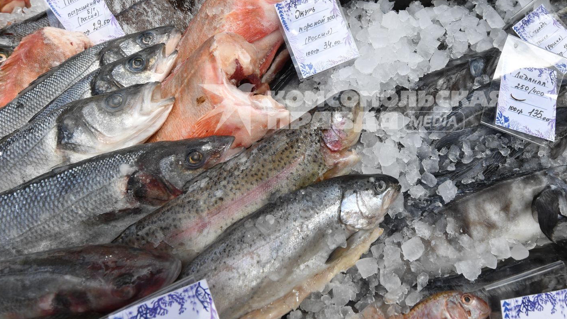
Work out how far the fish head @ [113, 119] is from the camera's viewpoint. It's about 36 centimetres away.
Would you say the spot at pixel [277, 61] is behind the spot at pixel [253, 289], depth-wise, from the camera's view? yep
The spot at pixel [243, 60] vs the spot at pixel [7, 278]: is the first one nearer the camera? nope
How far is the fish head @ [113, 119] to the spot at pixel [7, 278]? My estimate is 13 centimetres.
